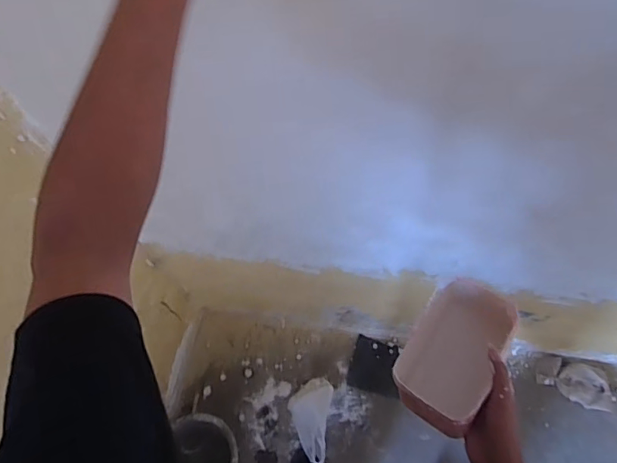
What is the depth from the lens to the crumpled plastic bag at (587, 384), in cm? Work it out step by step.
Opposite edges: (555, 378), (613, 407)
Real span parallel to the image plane ≈ 20.7 cm
Span in the image = √((613 − 555)² + (407 − 378)²) = 65 px
Focal length ≈ 470 px
Distance from the camera = focal length × real span ÷ span in the image = 470 × 20.7 ÷ 65 = 149.7 cm
